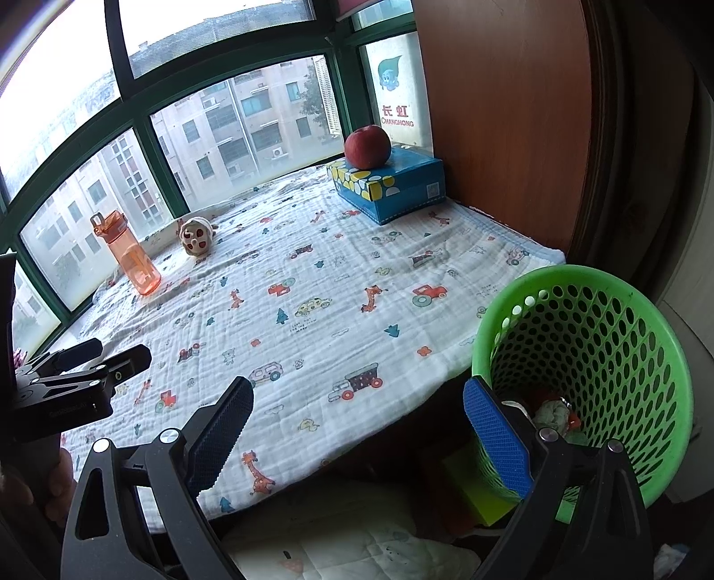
**Question:** Under 71 cm from the camera, point (x=508, y=261)?
**Answer:** yes

**Question:** Looking at this photo, what's the depth of point (x=279, y=128)? Report lengths in centimetres.
**Answer:** 70.6 cm

**Question:** Compared to point (x=403, y=371), how much farther from the lens is point (x=358, y=474)? Report lengths in centimetres.
**Answer:** 8.6 cm

**Question:** Identify the one closer to the camera: point (x=580, y=374) or point (x=348, y=422).
**Answer:** point (x=348, y=422)

**Question:** Not the pixel distance, the real one: how far is point (x=348, y=422) from point (x=403, y=371)? Report lengths in centimetres.
**Answer:** 7.3 cm

